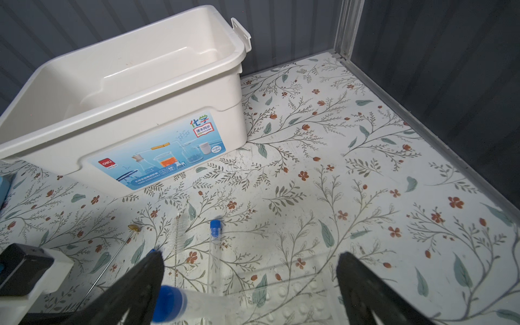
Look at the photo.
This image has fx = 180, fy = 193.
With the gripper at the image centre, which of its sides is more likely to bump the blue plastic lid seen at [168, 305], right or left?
left
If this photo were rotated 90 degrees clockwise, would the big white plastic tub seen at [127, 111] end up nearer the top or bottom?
top
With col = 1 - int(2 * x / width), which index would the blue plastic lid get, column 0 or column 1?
column 1
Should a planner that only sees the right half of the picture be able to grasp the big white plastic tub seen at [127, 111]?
no
